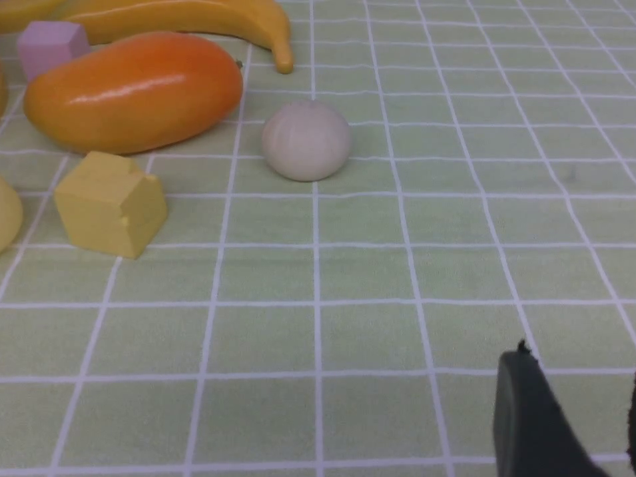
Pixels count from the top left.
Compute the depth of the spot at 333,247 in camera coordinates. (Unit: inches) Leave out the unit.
12.0
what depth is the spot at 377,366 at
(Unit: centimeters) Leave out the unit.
25.2
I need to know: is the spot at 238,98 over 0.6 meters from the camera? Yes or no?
No
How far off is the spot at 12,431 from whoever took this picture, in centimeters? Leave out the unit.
23.1
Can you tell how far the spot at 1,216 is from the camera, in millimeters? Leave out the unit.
287
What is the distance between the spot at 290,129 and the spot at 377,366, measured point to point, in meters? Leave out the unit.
0.142
